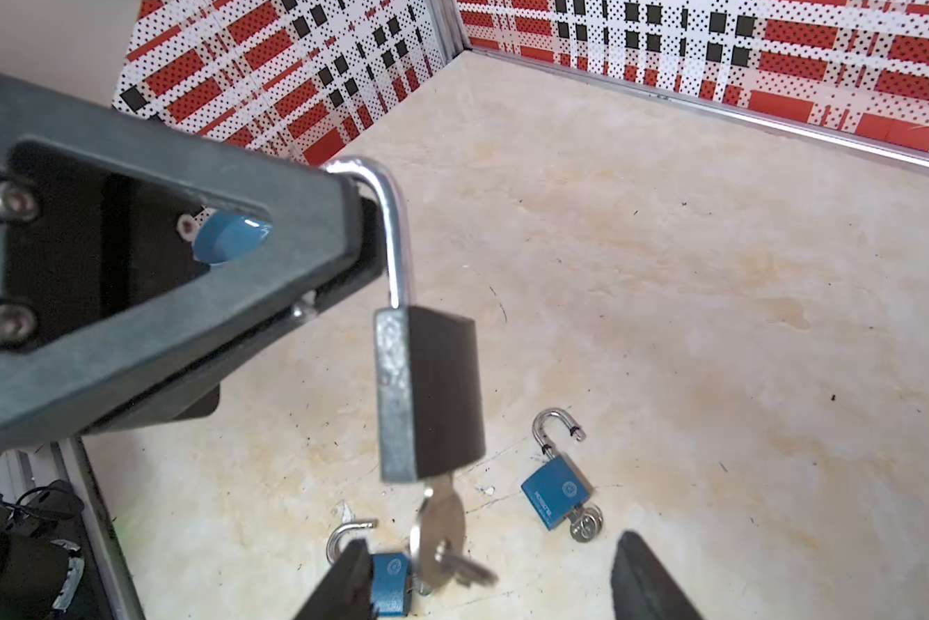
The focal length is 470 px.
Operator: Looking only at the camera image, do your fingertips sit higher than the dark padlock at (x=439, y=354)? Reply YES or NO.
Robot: NO.
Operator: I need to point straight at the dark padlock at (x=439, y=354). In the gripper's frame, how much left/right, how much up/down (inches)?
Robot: Left by 0.3 inches / up by 1.6 inches.
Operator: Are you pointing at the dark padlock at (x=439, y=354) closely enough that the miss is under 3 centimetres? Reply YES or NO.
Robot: NO
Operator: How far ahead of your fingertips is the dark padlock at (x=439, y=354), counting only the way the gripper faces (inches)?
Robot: Roughly 0.5 inches.
